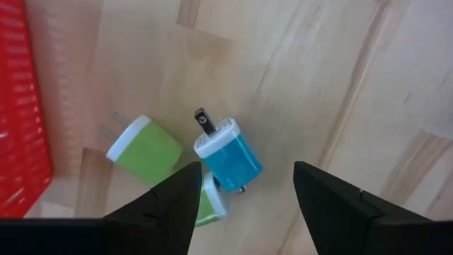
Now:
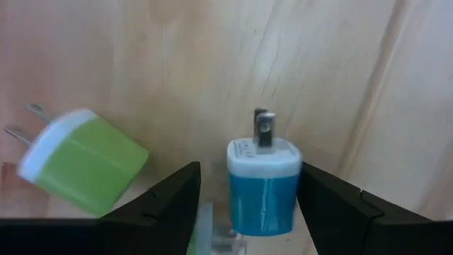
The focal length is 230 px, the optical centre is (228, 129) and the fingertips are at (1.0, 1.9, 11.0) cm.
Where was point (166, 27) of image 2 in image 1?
[199, 61]
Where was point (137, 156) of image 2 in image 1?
[176, 149]
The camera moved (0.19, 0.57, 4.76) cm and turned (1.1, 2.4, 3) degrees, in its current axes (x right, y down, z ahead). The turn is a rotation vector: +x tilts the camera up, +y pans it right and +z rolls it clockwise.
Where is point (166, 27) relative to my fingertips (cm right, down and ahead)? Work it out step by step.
In image 1: (199, 61)
Lens distortion: small
Without the rotation = (199, 61) rotated by (-1.1, -2.4, -3) degrees = (186, 67)
Parallax in y = 67 - 27 = 40 px
Pixels from centre = 67 - 129 = -62 px
Depth = (focal length * move down - pixels from centre * move ahead) / parallax = (230 * 0.57 - (-62) * 4.76) / 40 = (131.1 - (-295.12)) / 40 = 426.22 / 40 = 10.7 cm
Right of the camera = (x - centre x) * depth / focal length = (166 - 228) * 10.7 / 230 = -2.9 cm
Down from the camera = (y - centre y) * depth / focal length = (27 - 129) * 10.7 / 230 = -4.7 cm
Offset = (right, down, depth) - fingertips = (-2.9, -4.7, 10.7) - (1.0, 1.9, 11.0) = (-3.9, -6.6, -0.3) cm
Would closing now pinch that exact spot? no
